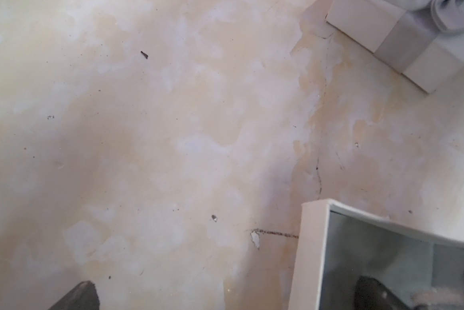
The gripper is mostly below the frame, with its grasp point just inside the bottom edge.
Operator: How far to the side of the end effector does the white ribboned box @ (x=360, y=14) lie? Roughly is fine. Answer in a sentence.
Robot: The left-right offset of the white ribboned box @ (x=360, y=14) with respect to the end effector is 3 in to the right.
Operator: How deep is the white ribboned box @ (x=360, y=14) relative to the fingertips, in the gripper's pointing direction? Roughly is fine. Answer in a sentence.
Robot: The approach depth from the fingertips to the white ribboned box @ (x=360, y=14) is about 4 in.
